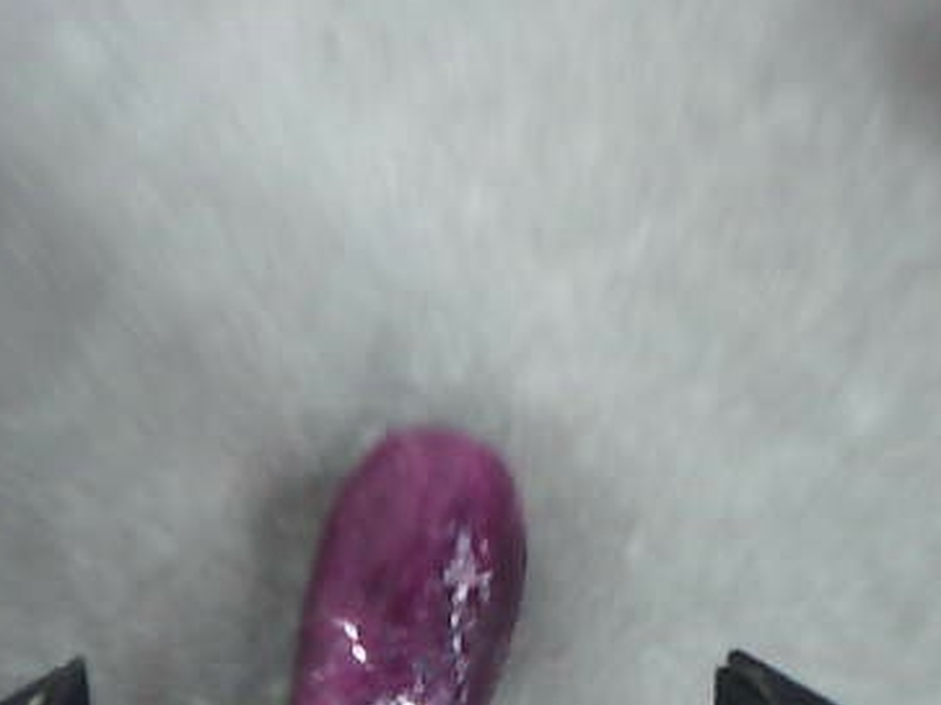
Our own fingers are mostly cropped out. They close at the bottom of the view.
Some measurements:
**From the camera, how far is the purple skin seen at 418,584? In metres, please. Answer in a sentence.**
From where the picture was taken, the purple skin seen at 418,584 is about 0.212 m away.

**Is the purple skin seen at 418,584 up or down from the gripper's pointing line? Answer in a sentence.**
In the end effector's frame, pointing straight at the purple skin seen at 418,584 requires the gripper to move down.

